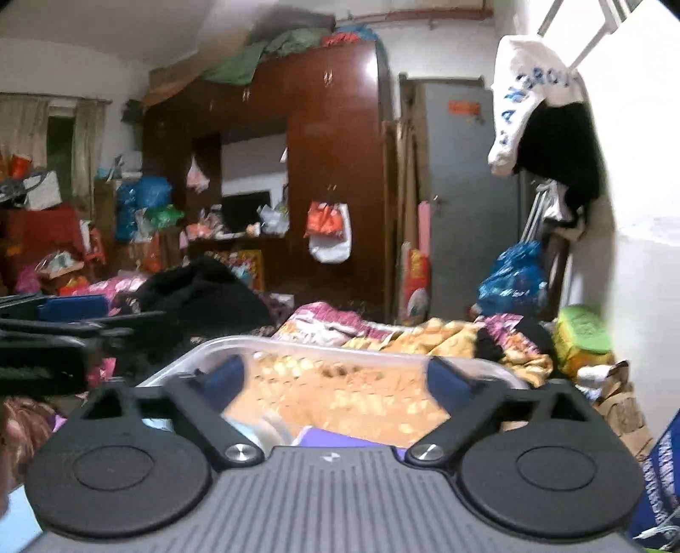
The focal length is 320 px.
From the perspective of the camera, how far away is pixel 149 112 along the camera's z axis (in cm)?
275.7

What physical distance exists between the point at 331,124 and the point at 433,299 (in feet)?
5.380

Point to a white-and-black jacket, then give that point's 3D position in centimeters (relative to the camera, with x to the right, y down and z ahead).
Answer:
(540, 106), at (72.7, -63.0, 82.7)

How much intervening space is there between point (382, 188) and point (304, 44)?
4.713 ft

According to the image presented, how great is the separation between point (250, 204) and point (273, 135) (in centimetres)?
73.6

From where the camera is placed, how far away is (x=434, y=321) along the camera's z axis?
1162 mm

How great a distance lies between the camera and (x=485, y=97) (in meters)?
2.063

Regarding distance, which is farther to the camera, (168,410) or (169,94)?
(169,94)

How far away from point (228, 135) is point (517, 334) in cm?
293.4

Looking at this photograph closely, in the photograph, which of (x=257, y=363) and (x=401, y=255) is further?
(x=401, y=255)

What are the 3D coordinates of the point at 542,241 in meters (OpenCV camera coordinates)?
(1.079, -0.219, 1.401)

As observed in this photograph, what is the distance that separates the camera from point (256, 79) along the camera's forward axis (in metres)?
2.308

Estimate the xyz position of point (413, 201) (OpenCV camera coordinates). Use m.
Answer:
(0.637, -0.677, 2.517)

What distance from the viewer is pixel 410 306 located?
2.502m

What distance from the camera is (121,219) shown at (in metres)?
2.675

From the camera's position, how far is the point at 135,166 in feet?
9.607

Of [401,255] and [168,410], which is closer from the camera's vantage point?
[168,410]

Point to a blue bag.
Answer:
(514, 272)

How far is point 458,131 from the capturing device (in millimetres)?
2210
